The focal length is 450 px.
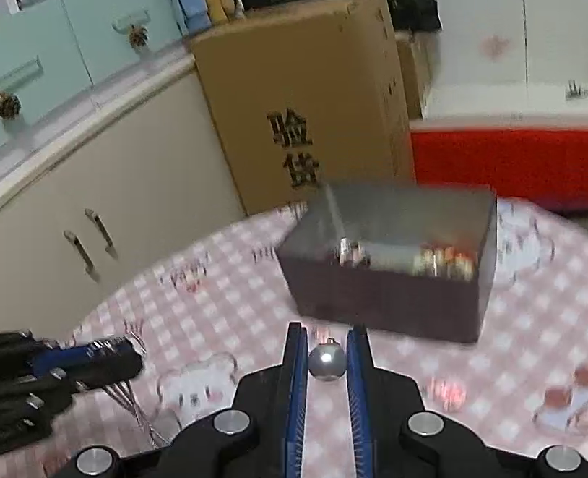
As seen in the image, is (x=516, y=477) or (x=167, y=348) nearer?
(x=516, y=477)

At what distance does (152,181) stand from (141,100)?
191mm

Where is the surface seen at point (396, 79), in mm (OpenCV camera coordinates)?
(270, -426, 1124)

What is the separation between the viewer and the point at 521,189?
1.307 meters

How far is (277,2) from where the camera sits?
4.694ft

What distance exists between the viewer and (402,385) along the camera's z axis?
9.4 cm

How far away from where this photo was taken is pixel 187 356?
35.1 cm

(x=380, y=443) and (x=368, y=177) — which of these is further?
(x=368, y=177)

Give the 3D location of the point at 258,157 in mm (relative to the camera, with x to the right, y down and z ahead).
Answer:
(-96, -217, 1181)

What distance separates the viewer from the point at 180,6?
3.628 feet

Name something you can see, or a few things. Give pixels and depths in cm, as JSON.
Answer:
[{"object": "small silver ball pendant", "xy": [326, 361], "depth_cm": 12.9}]

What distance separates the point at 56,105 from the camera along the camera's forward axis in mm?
852

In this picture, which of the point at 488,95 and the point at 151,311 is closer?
the point at 151,311

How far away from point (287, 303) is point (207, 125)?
0.898 metres

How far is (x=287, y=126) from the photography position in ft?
3.556

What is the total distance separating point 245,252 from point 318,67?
2.128 ft

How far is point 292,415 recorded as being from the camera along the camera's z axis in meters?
0.087

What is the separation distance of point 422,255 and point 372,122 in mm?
704
